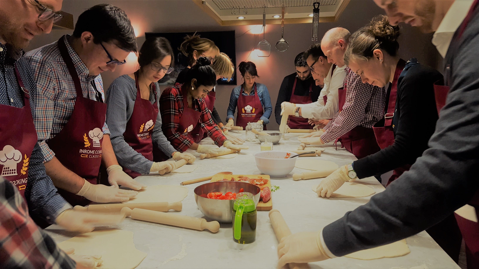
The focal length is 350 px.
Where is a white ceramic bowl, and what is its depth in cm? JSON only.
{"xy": [275, 162], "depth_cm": 175.8}
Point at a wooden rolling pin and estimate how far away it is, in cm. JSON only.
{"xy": [132, 206], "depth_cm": 134.3}
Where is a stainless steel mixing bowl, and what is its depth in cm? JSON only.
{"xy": [221, 205], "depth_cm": 121.5}
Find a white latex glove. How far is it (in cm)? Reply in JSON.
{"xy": [86, 220], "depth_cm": 115.9}
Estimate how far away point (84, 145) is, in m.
1.58
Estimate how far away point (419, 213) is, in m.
0.82
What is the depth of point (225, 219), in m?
1.24
